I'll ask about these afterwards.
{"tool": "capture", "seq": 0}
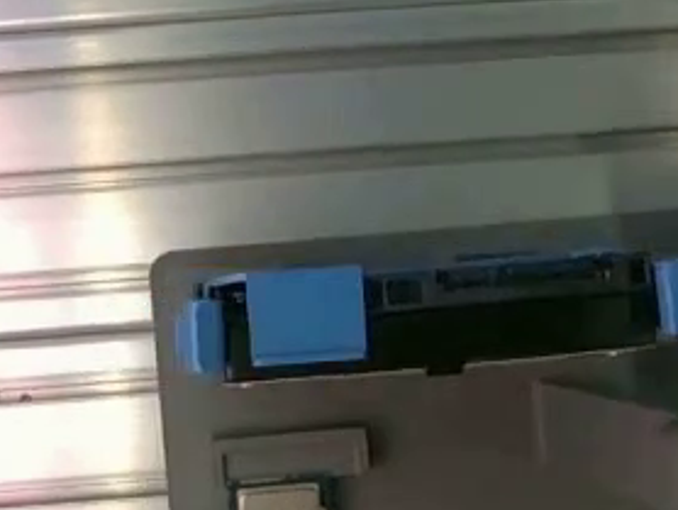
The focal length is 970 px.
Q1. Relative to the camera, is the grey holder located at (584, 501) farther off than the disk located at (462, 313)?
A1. yep

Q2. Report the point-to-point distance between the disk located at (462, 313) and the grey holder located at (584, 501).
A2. approximately 18.6 centimeters

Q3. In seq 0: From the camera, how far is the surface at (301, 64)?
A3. approximately 38.5 centimeters

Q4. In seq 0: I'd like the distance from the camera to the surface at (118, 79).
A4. approximately 37.8 centimeters

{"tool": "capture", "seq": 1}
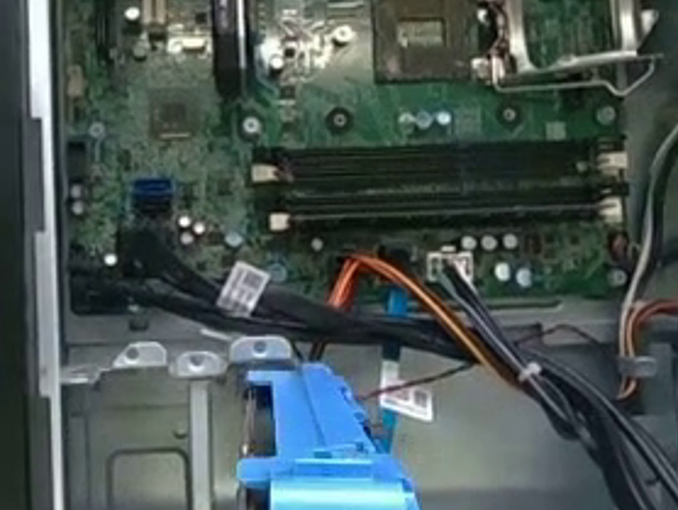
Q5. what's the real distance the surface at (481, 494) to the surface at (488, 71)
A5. approximately 18.9 centimeters

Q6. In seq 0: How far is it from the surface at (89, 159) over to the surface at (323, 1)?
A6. approximately 11.2 centimeters

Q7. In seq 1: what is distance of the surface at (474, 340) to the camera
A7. approximately 37.0 centimeters

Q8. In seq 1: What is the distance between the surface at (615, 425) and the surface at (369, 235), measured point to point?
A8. approximately 13.0 centimeters

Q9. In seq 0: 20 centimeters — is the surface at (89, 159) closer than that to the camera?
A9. nope

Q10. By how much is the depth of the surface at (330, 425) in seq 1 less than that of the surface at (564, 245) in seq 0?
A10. 21.7 centimeters

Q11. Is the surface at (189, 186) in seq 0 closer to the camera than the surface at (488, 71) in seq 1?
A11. yep

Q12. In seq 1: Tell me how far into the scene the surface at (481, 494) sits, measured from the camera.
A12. approximately 44.2 centimeters

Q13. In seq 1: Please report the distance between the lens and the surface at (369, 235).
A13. approximately 42.2 centimeters

